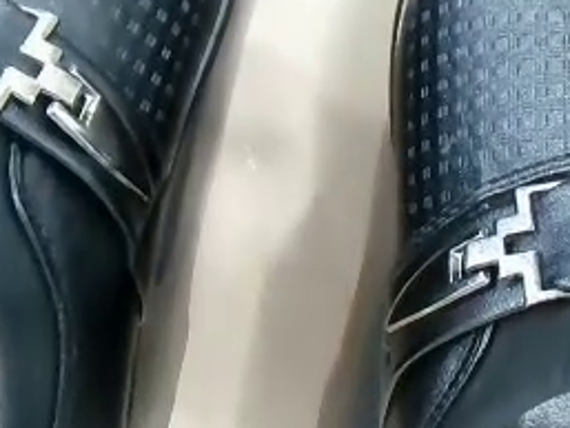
is the surface at x=189, y=171 more distant from the lens than the surface at x=262, y=273
Return a boolean. False
Need the camera-distance difference: the surface at x=85, y=404 minus the surface at x=453, y=400. Answer in a sentence. I'd say 2.8 cm.
I'd like the distance from the camera to the surface at x=120, y=220. Tell me briefly. About 15.9 cm.
